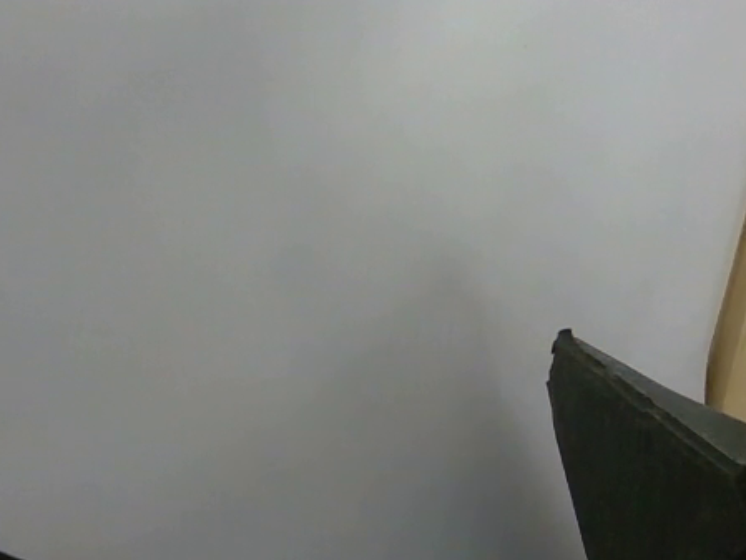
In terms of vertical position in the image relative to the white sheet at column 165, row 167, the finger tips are further down.
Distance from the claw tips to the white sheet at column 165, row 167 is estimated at 7.4 cm.
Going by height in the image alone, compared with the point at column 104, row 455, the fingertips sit higher.
